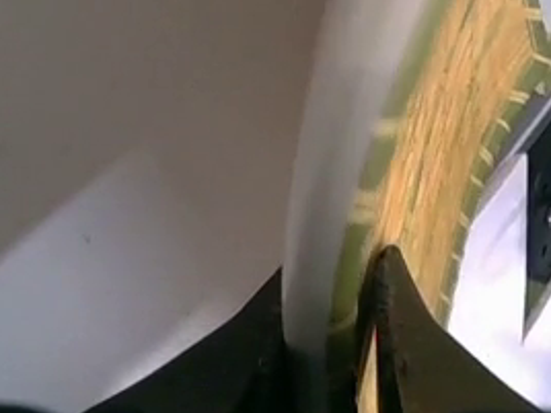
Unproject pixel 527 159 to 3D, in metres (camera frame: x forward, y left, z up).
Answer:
(0.334, -0.107, 0.020)

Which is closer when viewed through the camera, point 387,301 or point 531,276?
point 387,301

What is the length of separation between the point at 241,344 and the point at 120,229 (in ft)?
0.230

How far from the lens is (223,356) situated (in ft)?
0.313

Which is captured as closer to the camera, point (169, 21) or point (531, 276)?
point (169, 21)

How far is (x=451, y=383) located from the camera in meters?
0.084

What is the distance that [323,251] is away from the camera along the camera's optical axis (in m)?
0.101

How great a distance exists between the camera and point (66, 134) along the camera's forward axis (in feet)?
0.480

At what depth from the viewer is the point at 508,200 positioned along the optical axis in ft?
1.084

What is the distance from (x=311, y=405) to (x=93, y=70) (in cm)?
7.1

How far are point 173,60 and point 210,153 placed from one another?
2.5 cm

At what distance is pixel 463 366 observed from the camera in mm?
89

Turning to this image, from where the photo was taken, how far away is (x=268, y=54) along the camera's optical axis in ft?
0.596

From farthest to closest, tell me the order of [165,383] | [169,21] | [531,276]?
1. [531,276]
2. [169,21]
3. [165,383]

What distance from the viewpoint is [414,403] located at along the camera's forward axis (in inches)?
3.08

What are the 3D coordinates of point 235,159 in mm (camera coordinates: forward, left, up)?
(184, 9, 11)

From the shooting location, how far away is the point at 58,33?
138 mm

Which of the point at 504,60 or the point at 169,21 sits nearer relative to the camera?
the point at 169,21

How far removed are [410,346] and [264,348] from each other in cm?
1.7

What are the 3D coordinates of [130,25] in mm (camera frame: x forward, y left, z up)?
(149, 26, 33)

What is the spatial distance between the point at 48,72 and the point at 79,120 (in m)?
0.011

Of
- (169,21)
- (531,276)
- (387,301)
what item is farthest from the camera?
(531,276)

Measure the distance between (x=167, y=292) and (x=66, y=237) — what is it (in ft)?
0.106
